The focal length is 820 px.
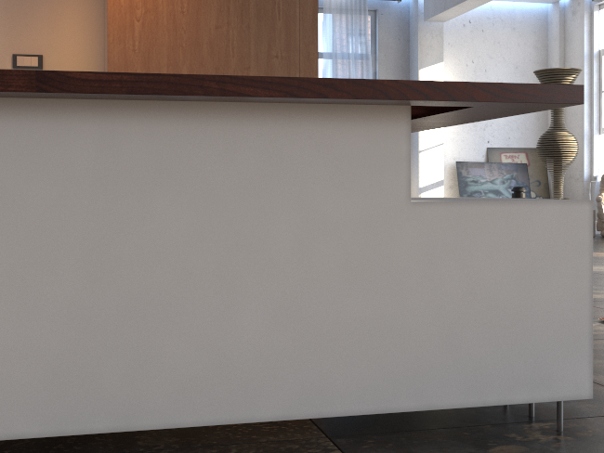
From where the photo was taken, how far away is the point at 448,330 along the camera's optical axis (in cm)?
221

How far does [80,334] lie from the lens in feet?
6.43

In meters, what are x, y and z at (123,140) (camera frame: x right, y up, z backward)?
(-0.43, 0.21, -1.96)

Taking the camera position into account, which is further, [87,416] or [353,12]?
[353,12]

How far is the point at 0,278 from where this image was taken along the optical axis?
1905 millimetres

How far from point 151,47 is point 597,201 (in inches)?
341

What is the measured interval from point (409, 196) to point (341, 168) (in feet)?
0.66

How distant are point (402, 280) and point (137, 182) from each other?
73 centimetres

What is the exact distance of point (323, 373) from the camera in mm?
2122

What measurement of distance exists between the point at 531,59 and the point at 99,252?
14.1m

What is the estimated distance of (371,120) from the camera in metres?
2.12

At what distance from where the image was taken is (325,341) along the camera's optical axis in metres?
2.12

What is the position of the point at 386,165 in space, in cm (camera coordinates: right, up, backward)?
(22, 16, -214)

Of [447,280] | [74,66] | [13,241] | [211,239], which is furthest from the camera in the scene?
[74,66]

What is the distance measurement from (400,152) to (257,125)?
0.38 m

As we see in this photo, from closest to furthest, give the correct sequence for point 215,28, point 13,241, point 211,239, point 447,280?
point 13,241 → point 211,239 → point 447,280 → point 215,28

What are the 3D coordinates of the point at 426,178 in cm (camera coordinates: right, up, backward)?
(211, 82, -1406)

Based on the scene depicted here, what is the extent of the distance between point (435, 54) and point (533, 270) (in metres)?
12.2

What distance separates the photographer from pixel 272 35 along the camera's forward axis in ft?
13.7

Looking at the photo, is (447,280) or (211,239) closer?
(211,239)

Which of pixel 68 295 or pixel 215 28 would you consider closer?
pixel 68 295

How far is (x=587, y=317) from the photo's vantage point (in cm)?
232

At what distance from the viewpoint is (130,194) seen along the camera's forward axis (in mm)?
1975
